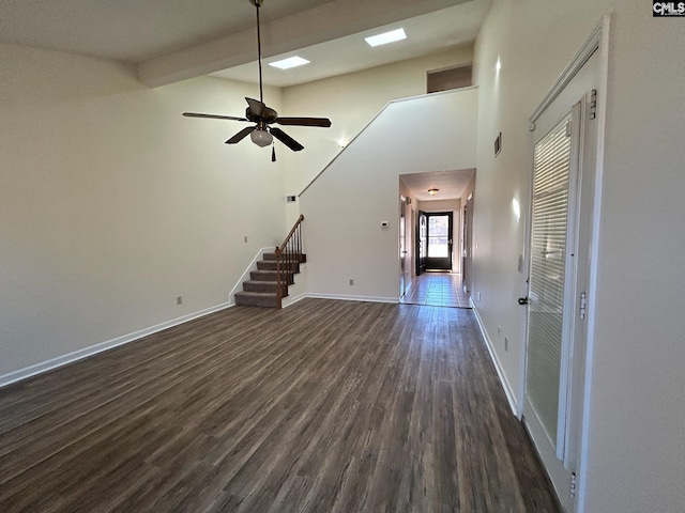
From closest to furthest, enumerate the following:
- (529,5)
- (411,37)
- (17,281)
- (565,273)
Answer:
(565,273) < (529,5) < (17,281) < (411,37)

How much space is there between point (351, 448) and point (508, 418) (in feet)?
4.11

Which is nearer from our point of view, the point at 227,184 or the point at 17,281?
the point at 17,281

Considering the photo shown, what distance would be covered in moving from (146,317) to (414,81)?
24.4 feet

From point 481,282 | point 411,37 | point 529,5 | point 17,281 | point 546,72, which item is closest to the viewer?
point 546,72

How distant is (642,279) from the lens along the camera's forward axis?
938 millimetres

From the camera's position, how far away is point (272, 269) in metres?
6.54

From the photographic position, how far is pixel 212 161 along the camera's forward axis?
5.51m

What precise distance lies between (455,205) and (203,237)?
8.18m

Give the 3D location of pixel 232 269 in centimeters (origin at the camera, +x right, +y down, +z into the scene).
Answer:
(-223, 27, 602)

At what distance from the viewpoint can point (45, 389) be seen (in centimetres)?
289

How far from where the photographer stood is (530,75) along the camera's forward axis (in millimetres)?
2205

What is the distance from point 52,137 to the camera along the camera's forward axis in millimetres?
3287

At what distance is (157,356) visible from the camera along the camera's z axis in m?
3.61

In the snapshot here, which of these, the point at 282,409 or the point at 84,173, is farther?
the point at 84,173

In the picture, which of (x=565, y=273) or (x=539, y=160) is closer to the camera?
(x=565, y=273)

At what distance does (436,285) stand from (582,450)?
22.1 ft

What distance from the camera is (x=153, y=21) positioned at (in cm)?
306

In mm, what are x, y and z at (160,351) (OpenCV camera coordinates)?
(-2328, 1208, 3770)

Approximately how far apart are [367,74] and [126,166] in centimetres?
591

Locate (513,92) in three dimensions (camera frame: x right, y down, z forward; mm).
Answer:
(1583, -1524, 2740)

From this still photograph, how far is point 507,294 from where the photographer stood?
276 centimetres

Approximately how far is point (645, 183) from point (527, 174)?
1417mm
